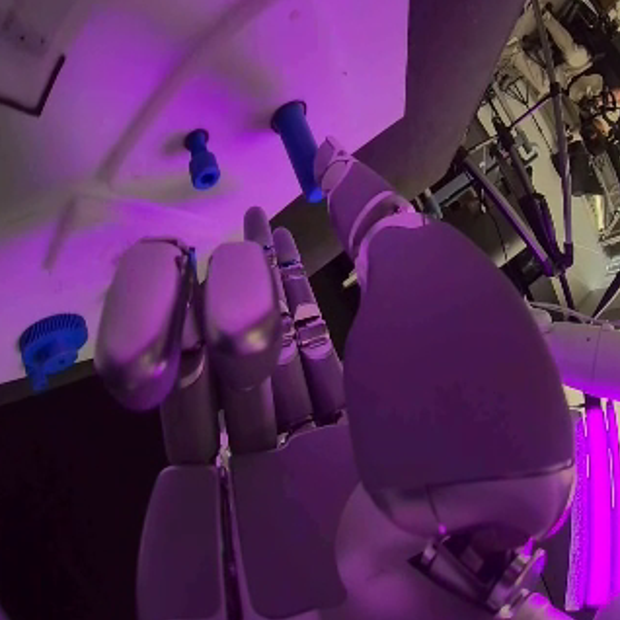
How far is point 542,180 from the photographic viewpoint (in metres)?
1.833

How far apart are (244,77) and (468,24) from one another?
0.167 m

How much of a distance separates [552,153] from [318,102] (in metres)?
3.188

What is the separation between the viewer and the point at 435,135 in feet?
0.938

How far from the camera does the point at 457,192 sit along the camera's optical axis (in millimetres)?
1222

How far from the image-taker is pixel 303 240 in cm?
38.3

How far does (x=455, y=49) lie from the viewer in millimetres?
142

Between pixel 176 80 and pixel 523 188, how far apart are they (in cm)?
79.1

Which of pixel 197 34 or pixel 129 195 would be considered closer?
pixel 197 34

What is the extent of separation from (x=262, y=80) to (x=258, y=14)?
2.9cm

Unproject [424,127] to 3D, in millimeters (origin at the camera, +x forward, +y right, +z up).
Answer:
(249, 126, 166)

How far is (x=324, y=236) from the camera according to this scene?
0.430 metres

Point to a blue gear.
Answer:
(47, 344)

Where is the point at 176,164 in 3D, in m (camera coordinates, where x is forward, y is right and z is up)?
(0.118, -0.070, 0.055)

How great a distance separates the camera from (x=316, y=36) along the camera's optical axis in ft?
0.306

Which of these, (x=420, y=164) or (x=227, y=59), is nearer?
(x=227, y=59)

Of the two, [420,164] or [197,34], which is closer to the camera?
[197,34]

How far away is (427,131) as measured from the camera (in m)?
0.264
